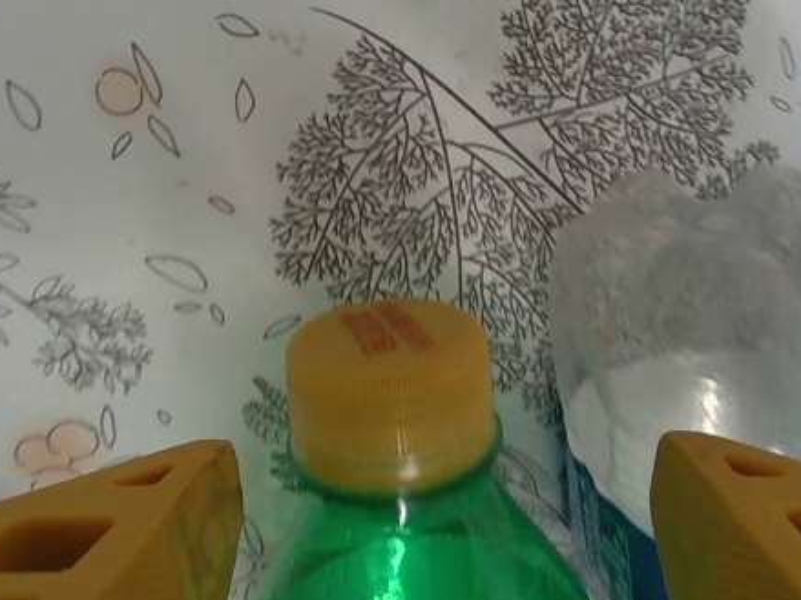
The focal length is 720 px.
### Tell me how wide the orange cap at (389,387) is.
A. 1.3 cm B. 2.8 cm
B

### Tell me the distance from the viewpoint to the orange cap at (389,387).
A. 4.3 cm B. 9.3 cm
B

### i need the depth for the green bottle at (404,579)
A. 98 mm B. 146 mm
A

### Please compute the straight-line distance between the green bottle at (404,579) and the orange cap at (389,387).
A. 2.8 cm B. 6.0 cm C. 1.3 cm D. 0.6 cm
A

